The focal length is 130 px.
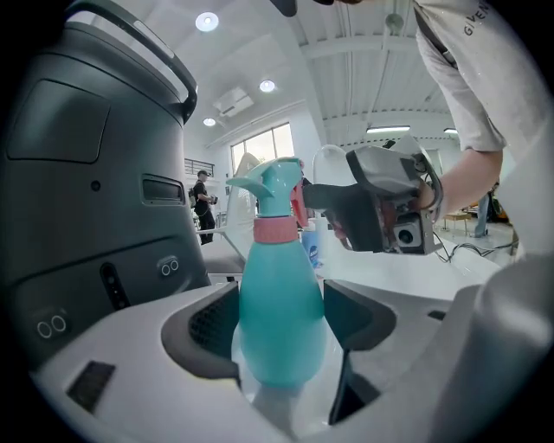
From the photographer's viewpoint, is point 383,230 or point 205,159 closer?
point 383,230

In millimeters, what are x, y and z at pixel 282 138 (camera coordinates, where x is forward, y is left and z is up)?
(4956, -170, 3387)

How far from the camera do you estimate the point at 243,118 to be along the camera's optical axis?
4.600 m

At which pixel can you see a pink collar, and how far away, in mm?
[275, 229], 97 mm

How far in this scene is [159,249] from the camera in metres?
0.195

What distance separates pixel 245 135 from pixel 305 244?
6.614 metres

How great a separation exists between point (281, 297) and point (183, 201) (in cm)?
33.3

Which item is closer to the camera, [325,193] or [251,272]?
[251,272]

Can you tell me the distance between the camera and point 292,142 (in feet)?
15.391

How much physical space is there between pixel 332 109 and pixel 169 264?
333.0 cm

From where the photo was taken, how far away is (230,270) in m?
0.532

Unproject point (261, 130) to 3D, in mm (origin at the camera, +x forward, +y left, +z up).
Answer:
(5110, 739, 3974)

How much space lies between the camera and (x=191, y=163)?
15.902 feet

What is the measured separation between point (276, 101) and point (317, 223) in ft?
18.800

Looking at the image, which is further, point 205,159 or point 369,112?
point 205,159

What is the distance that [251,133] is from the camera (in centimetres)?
524.2

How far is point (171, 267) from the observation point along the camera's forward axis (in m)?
0.214

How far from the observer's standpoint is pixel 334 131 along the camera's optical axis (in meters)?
2.965
